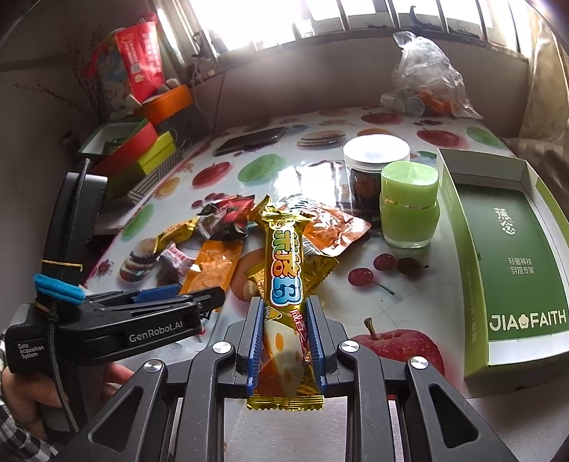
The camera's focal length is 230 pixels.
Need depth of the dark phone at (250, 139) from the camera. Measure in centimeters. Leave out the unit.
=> 49
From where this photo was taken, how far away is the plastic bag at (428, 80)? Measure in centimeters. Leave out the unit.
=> 33
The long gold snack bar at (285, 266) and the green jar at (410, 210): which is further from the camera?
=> green jar
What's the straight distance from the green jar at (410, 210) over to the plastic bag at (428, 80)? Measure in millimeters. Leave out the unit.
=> 403
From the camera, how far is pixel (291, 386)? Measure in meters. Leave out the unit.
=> 0.09
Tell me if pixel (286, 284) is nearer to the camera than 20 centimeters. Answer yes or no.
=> yes
